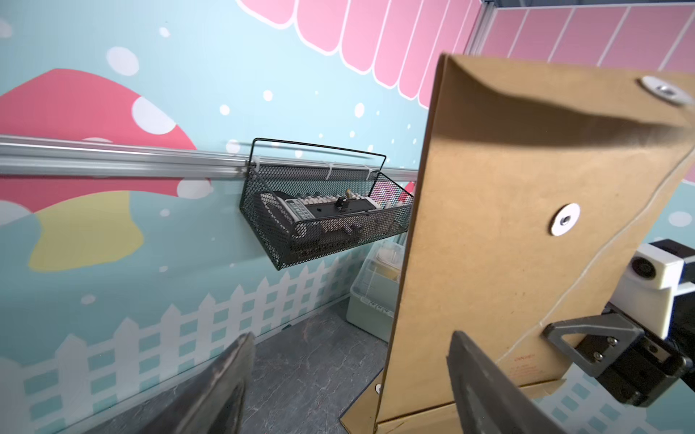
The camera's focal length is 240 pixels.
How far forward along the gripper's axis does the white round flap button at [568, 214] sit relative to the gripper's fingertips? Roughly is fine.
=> The white round flap button at [568, 214] is 10 centimeters ahead.
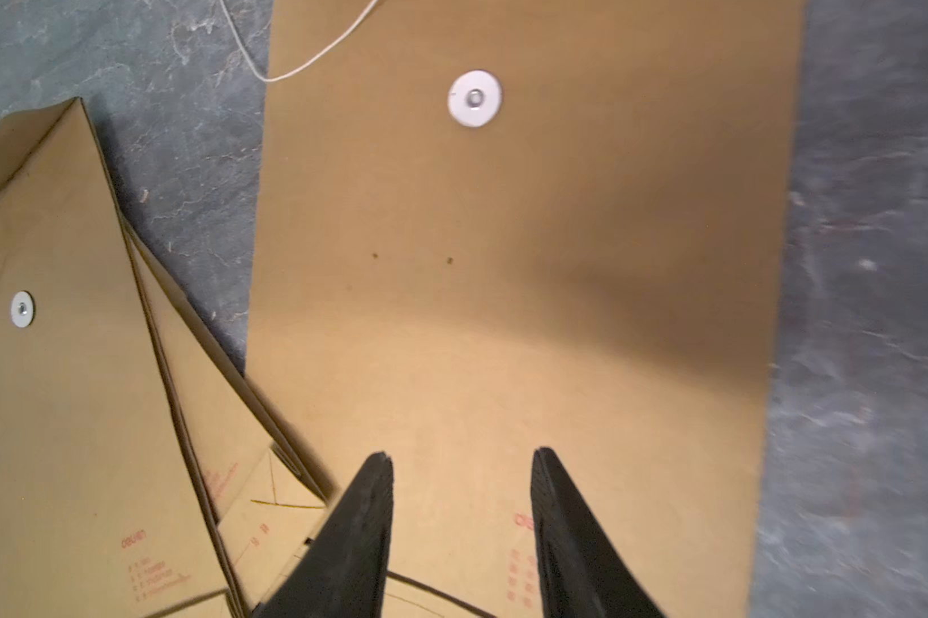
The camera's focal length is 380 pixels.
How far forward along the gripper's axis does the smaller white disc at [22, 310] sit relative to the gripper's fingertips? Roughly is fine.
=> The smaller white disc at [22, 310] is 17 centimeters ahead.
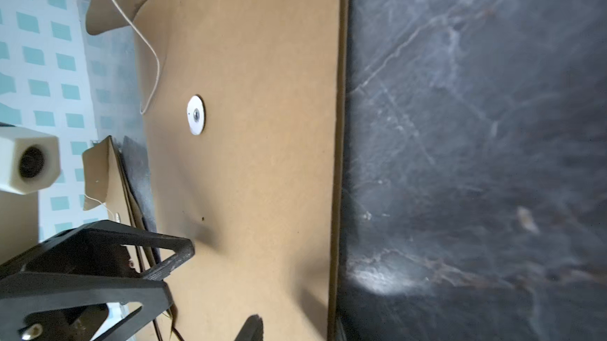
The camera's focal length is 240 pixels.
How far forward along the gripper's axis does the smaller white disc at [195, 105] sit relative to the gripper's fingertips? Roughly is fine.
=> The smaller white disc at [195, 105] is 10 centimeters ahead.
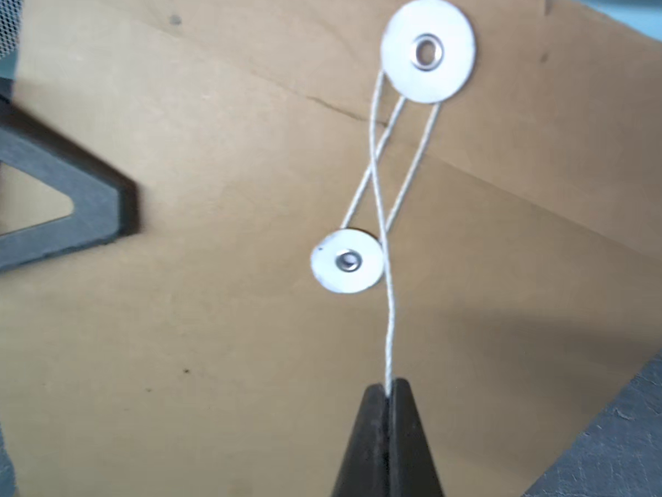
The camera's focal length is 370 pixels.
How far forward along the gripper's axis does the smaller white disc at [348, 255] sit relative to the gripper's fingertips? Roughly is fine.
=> The smaller white disc at [348, 255] is 4 centimeters ahead.
